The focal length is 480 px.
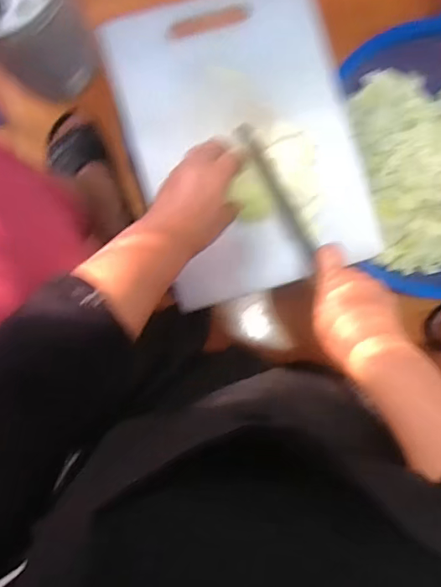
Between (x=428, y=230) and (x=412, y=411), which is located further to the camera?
(x=428, y=230)

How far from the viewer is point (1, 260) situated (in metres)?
0.394

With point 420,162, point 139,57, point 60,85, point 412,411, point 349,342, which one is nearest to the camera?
point 412,411

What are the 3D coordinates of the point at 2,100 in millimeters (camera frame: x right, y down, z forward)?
(-353, -315, 812)

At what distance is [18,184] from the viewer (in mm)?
428

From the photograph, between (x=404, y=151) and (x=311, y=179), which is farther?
(x=404, y=151)

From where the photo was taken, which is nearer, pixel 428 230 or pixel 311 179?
pixel 311 179

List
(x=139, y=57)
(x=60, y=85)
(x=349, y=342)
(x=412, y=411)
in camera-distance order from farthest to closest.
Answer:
(x=60, y=85) → (x=139, y=57) → (x=349, y=342) → (x=412, y=411)

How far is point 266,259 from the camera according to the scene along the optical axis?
574mm

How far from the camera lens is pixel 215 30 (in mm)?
565

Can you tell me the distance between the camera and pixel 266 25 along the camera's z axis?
562mm

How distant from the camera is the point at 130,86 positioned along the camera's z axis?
1.808 feet

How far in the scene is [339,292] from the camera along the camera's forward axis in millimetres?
439

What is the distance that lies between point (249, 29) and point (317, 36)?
0.079 meters

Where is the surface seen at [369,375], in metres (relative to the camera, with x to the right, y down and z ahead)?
(0.128, 0.071, 0.403)

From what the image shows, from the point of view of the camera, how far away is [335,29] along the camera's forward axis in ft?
2.695

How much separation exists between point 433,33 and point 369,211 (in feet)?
1.270

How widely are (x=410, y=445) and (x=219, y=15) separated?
0.507 metres

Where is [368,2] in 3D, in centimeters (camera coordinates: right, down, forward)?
(25.3, -49.3, 81.6)

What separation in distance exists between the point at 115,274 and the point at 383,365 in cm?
23.7

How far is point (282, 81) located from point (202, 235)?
0.767 feet

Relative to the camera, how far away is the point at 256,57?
0.563m
